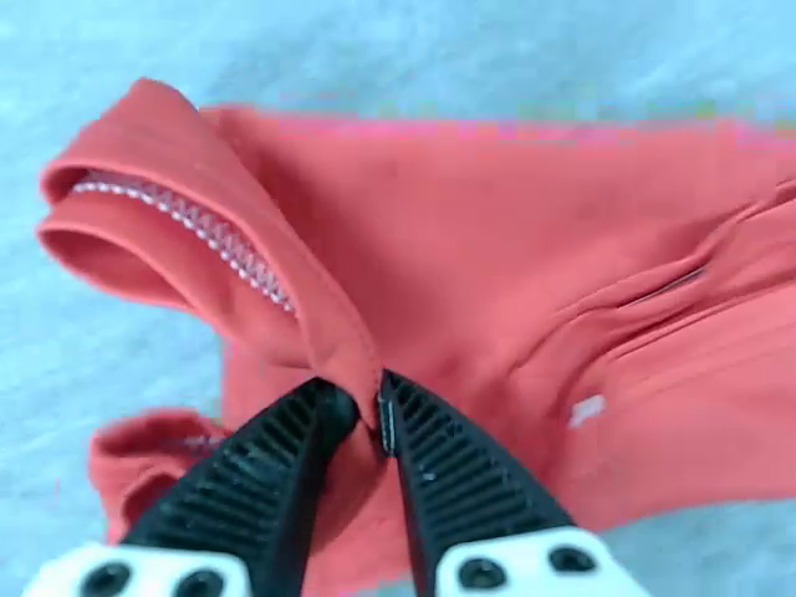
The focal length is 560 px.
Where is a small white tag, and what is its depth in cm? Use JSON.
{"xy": [590, 407], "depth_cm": 17.1}
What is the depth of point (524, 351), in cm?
16.7
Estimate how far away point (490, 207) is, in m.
0.162
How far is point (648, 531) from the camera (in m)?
0.190
